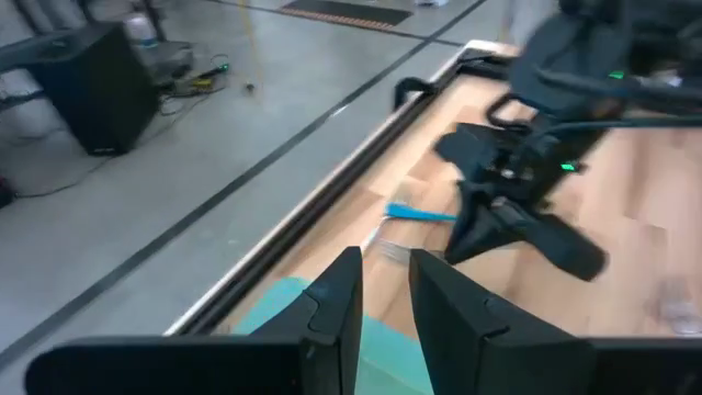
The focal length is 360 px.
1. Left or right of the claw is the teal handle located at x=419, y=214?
Right.
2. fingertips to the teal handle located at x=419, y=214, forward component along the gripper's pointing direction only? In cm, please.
31.8 cm.
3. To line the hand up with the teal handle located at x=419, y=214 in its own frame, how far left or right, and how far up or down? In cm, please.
Right 7.1 cm, down 11.3 cm.
